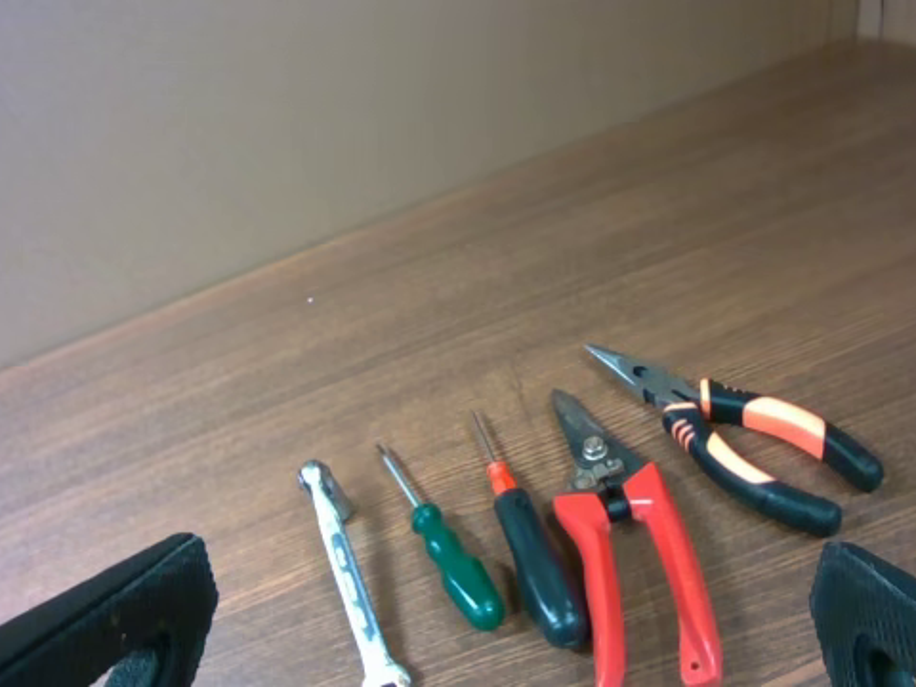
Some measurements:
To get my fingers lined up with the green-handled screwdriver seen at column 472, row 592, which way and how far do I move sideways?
Left 17mm.
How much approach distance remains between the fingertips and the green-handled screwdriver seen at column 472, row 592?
117mm.
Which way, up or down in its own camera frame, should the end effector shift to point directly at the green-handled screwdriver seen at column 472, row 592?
Down.
